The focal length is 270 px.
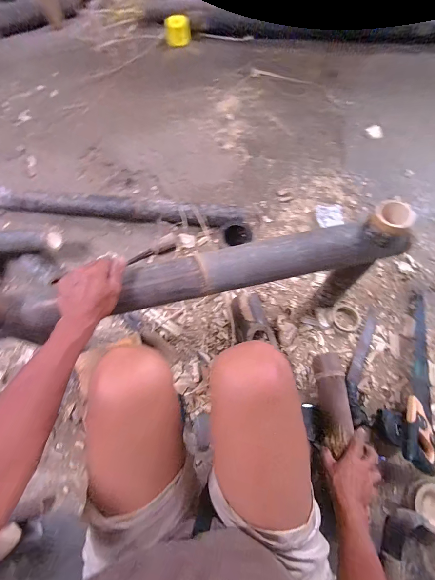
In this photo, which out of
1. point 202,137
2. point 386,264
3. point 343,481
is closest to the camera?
point 343,481

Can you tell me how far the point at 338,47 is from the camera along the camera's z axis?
1.05 metres

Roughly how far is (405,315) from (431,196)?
0.43m

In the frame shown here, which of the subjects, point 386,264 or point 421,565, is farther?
point 386,264

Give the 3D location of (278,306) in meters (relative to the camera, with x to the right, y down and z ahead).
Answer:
(0.179, 0.048, 0.799)

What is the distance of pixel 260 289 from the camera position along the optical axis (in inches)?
32.07

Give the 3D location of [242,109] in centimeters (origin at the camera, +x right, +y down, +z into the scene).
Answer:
(10.1, -72.8, 110.4)

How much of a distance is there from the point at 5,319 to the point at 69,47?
1315 millimetres

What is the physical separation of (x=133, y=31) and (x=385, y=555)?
6.622ft

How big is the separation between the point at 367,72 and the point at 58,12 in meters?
1.37

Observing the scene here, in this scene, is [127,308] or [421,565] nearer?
[127,308]

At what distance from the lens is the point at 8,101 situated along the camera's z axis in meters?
1.03

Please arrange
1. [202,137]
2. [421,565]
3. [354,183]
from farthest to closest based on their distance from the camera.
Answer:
1. [202,137]
2. [354,183]
3. [421,565]

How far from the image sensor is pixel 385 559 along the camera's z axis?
56.8cm

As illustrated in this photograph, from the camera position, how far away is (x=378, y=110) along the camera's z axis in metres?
1.04

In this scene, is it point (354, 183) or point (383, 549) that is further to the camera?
point (354, 183)

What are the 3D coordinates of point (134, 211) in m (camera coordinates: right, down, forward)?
(-0.256, -0.244, 0.849)

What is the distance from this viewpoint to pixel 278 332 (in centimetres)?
76.8

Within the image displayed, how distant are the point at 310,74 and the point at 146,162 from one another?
30.71 inches

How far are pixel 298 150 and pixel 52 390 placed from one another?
108.4 cm

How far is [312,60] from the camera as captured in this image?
43.37 inches

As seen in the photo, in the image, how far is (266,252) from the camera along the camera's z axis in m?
0.51

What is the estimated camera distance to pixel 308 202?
2.990ft
